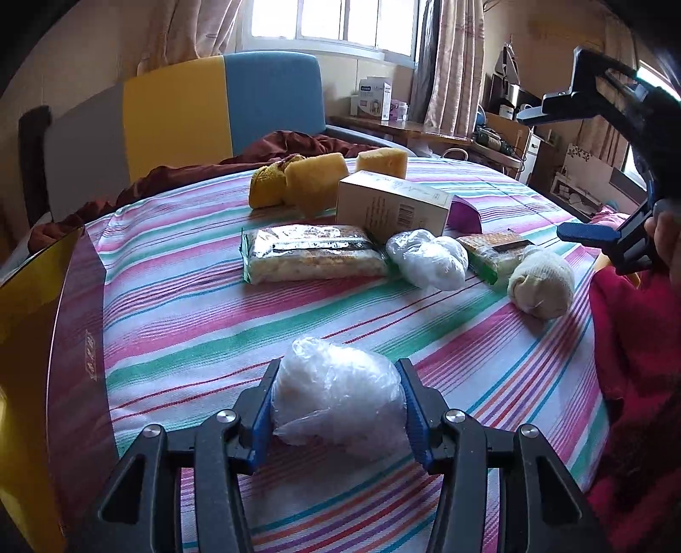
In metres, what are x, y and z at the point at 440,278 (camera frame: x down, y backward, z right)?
(-0.011, -0.153, 0.063)

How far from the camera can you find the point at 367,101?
1014 mm

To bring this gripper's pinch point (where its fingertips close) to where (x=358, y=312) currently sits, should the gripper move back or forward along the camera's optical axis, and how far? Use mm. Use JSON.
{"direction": "forward", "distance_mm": 33}

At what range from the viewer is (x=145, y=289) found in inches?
6.44

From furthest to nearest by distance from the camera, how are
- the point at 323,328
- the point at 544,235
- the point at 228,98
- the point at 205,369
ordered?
the point at 228,98
the point at 544,235
the point at 323,328
the point at 205,369

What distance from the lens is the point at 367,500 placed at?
0.270 ft

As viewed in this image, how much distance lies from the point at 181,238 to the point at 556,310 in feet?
1.096

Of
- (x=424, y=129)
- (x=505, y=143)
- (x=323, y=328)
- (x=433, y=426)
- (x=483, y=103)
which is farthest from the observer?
(x=483, y=103)

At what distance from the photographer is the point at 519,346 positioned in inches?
5.78

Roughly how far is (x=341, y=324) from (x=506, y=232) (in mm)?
220

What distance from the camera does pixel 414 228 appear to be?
0.676ft

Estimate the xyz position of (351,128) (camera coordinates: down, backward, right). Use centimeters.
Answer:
(-78.7, -103.8, 5.7)

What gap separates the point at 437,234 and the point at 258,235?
0.463 feet

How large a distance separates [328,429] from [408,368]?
0.042 m

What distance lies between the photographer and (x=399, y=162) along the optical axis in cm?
26.2

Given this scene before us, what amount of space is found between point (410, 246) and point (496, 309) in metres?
0.083

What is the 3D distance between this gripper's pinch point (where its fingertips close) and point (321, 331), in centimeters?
2.7

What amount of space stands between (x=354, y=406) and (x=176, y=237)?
0.778 feet

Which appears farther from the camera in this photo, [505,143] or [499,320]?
[505,143]

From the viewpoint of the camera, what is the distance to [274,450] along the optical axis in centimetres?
9.7

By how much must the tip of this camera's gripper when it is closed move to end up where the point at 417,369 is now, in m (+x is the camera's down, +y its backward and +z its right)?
(0.004, -0.004, 0.043)

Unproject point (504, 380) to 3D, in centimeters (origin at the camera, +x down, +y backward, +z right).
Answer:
(4.9, -12.8, 9.8)

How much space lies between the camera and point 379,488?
3.39 inches

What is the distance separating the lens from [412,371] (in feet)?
0.339

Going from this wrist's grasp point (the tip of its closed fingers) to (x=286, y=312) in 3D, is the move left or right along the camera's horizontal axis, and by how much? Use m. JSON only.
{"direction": "left", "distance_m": 0.032}

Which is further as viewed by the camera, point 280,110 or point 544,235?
point 280,110

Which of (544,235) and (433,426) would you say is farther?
(544,235)
